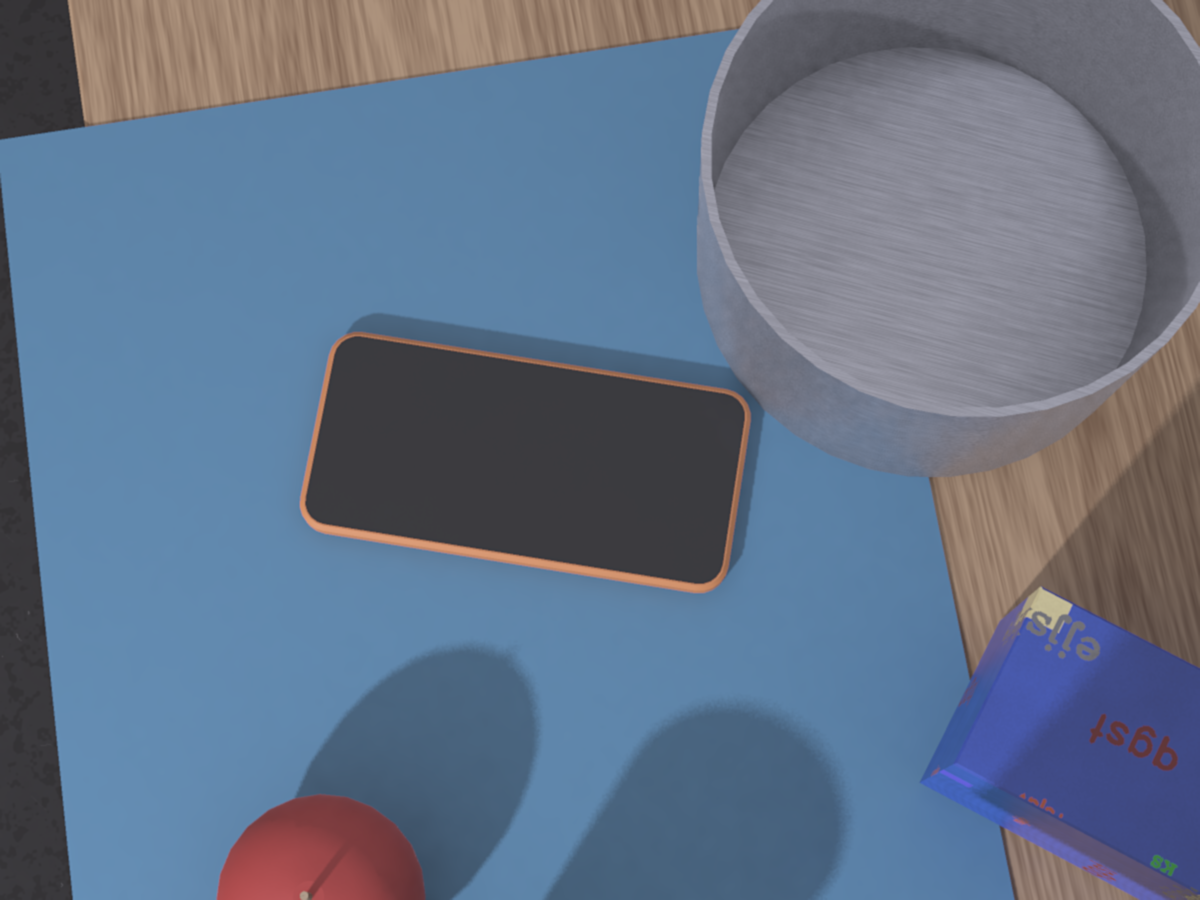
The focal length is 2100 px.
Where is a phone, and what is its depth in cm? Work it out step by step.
Location: (527, 462)
Edges: (314, 428), (738, 495)
Apparent size = √((738 − 314)² + (495 − 428)²) = 429 px
Real size ≈ 15.0 cm
Distance = focal length × real size / apparent size = 2100 × 15.0 / 429 = 73.4 cm
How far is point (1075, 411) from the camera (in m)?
0.674
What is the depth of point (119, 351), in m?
0.751
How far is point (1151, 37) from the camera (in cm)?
69.4
